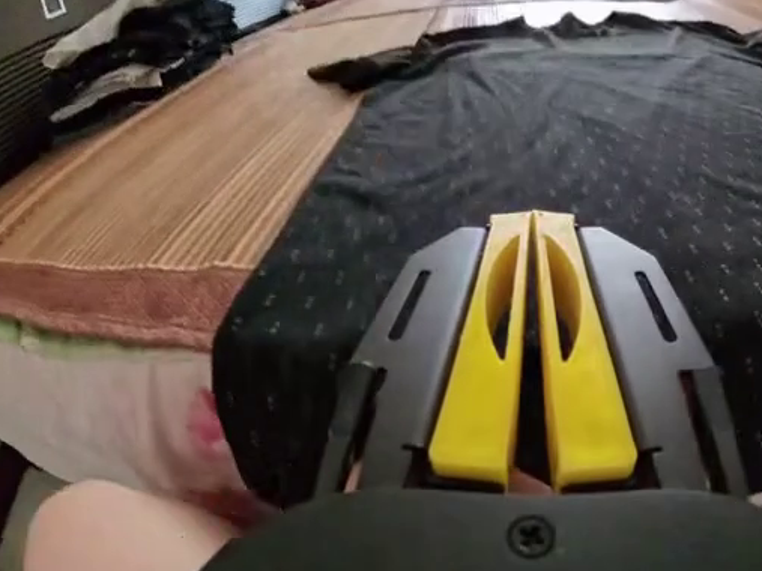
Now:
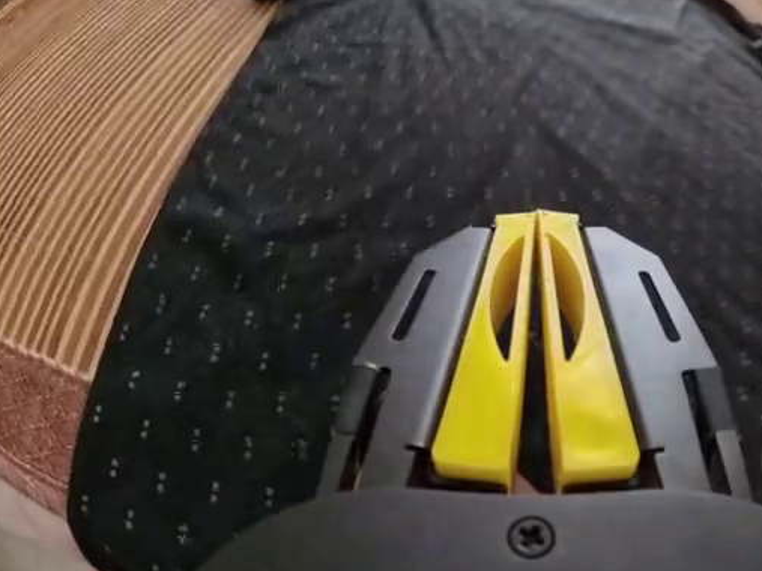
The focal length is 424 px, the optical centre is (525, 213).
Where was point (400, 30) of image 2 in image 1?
[458, 89]
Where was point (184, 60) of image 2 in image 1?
[303, 126]
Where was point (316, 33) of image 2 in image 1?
[398, 99]
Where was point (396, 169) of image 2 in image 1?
[471, 147]
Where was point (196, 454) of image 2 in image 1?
[337, 288]
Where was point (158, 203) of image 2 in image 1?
[304, 187]
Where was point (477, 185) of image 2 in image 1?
[529, 147]
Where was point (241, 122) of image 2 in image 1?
[357, 144]
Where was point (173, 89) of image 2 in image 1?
[300, 140]
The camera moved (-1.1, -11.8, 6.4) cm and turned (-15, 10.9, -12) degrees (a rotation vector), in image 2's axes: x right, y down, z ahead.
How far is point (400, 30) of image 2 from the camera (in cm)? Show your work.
Match in image 1: (458, 89)
Lens distortion: too large to triangulate
Estimated depth ≈ 30.4 cm
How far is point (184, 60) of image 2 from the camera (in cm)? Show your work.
Match in image 1: (303, 126)
Lens distortion: too large to triangulate
Estimated depth ≈ 23.0 cm
